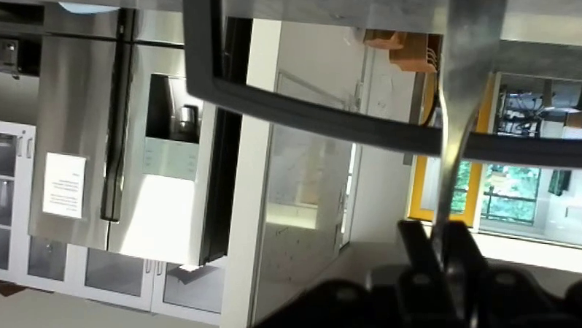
> Based on this photo, what's the distance between the spot at (157, 96) and the spot at (66, 327), in centimeters?
That's roughly 193 centimetres.
> Is the spot at (524, 104) in excess of 900 centimetres from the lens? Reply YES or NO.
NO
> Judging from the image, how far is the spot at (524, 104) from the spot at (20, 117), in centimeters?
Looks like 530 centimetres.
> What's the as-the-crow-flies distance from the spot at (134, 139) to the spot at (238, 230), in centimeters?
Somewhere around 68 centimetres.
> what is distance of the spot at (238, 230) to the camera
(Unit: centimeters)
I'd say 262 centimetres.
> Find the depth of the spot at (134, 139). (Unit: centimeters)
It's about 271 centimetres away.
> does the spot at (66, 327) sit closer to the lens than the spot at (300, 74) does
Reply YES or NO.
NO
> From where this photo was taken, how far away is the spot at (157, 96), in centimeters?
271 centimetres or so.
